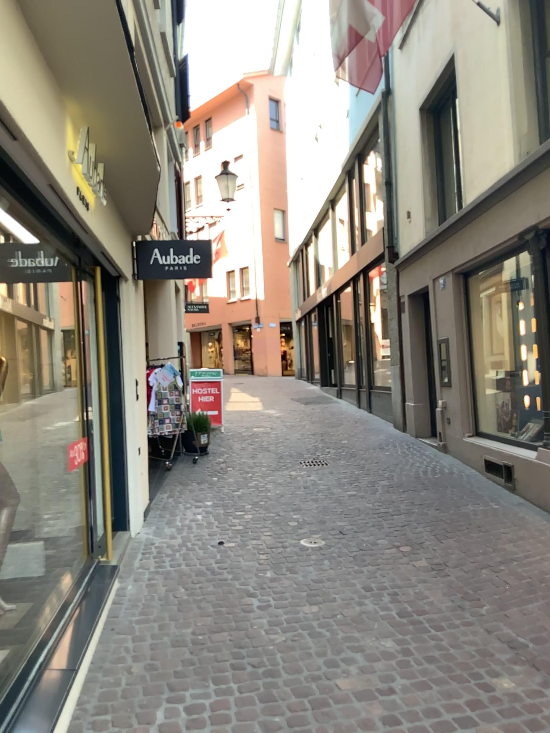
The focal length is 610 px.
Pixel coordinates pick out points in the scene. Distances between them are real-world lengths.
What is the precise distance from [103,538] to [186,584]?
71 centimetres

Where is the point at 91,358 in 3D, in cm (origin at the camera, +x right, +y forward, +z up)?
(-135, 447, 5)

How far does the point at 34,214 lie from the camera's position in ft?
10.8

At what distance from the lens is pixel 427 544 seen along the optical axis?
497 centimetres

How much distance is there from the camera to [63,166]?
114 inches

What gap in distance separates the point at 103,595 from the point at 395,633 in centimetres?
185

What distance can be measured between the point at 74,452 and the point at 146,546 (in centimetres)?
147

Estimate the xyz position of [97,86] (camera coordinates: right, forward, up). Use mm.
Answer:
(-843, 2875, 1314)

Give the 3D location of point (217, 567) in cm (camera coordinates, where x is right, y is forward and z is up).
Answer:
(-43, 449, -149)

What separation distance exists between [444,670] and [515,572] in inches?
58.5

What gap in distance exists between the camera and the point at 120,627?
356 cm

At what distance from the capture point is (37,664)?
2740mm

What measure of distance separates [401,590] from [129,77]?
3.49 meters

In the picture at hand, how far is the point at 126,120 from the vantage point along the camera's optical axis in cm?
331

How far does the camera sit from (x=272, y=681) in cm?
300

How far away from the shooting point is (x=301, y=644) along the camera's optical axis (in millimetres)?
3359

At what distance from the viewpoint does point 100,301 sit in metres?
4.63
